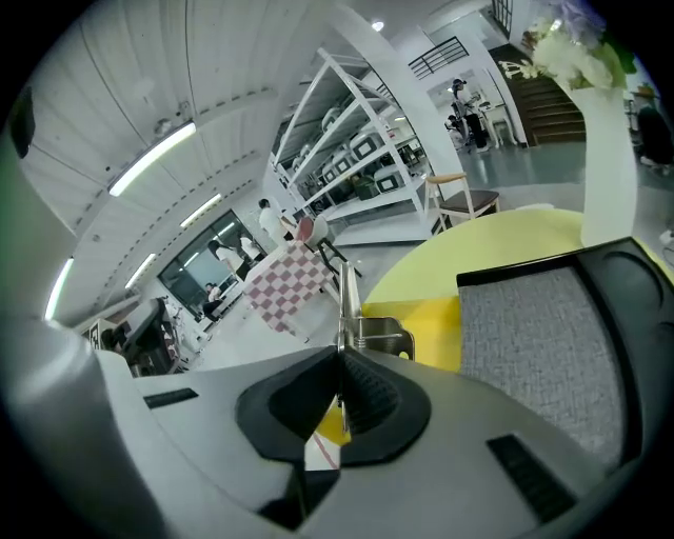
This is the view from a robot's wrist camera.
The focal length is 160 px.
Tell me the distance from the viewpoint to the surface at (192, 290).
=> 13.9 ft.
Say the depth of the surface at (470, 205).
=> 2.8 ft.
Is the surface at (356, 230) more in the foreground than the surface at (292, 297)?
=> No.
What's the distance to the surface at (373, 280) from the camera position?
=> 5.7 ft.
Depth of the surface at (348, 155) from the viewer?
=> 5.2 ft.
